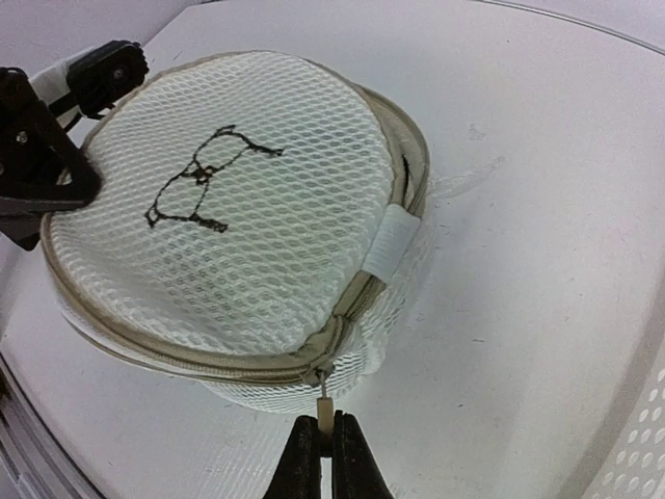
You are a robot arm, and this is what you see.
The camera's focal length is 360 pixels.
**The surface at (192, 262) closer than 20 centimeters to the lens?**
Yes.

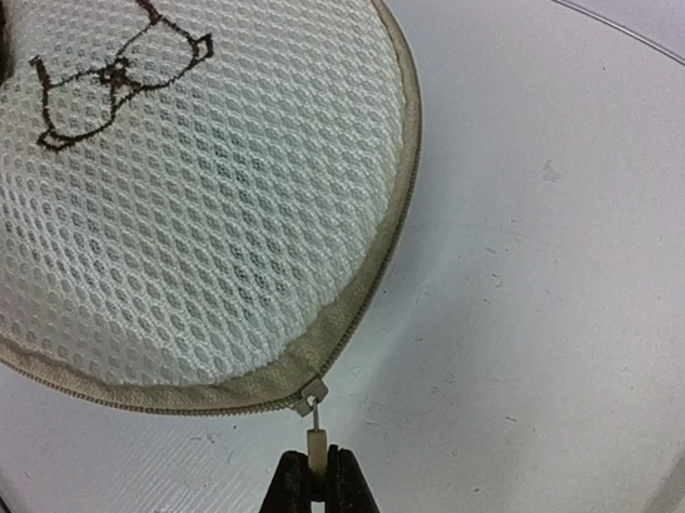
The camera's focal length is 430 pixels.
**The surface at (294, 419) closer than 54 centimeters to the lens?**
Yes.

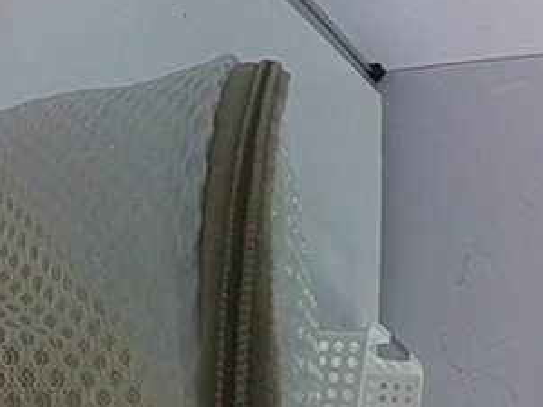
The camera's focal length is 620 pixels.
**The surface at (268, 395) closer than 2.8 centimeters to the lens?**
No.

